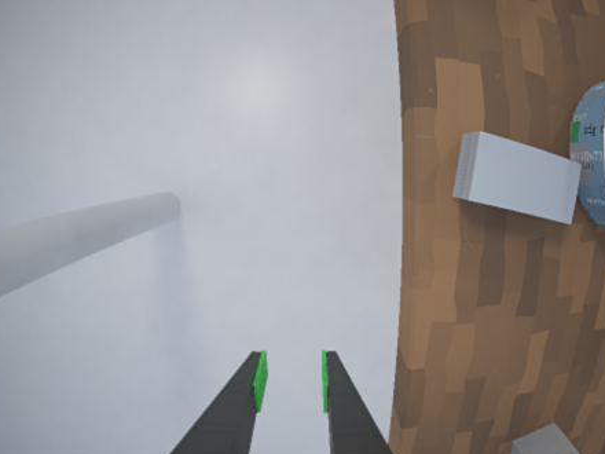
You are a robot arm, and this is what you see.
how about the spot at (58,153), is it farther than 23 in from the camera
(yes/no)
yes
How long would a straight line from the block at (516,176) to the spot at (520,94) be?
1.9 in
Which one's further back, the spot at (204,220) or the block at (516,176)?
the spot at (204,220)
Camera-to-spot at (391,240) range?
38.5 in
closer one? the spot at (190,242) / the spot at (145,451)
the spot at (190,242)
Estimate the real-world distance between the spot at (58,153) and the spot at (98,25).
17.3 in
